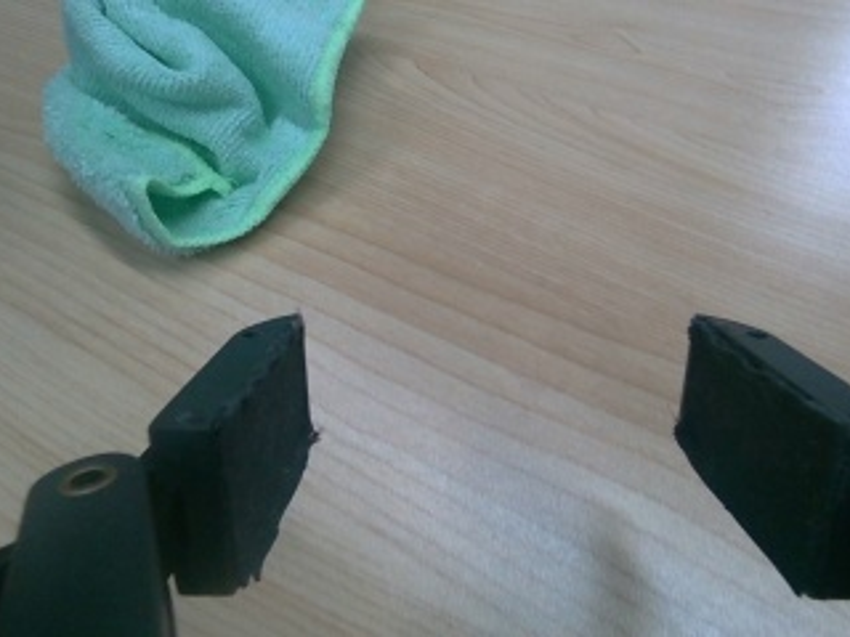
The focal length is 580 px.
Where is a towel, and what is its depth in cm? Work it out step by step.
Pixel: (189, 91)
Edges: (46, 127), (328, 127)
Span in pixels = 328 - 46 = 282 px
Actual span ≈ 9.8 cm
Distance from the camera = focal length · actual span / span in pixels = 580 · 9.8 / 282 = 20.2 cm
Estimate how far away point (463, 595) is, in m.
0.124
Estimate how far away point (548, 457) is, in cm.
14.2
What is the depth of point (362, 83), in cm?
24.7
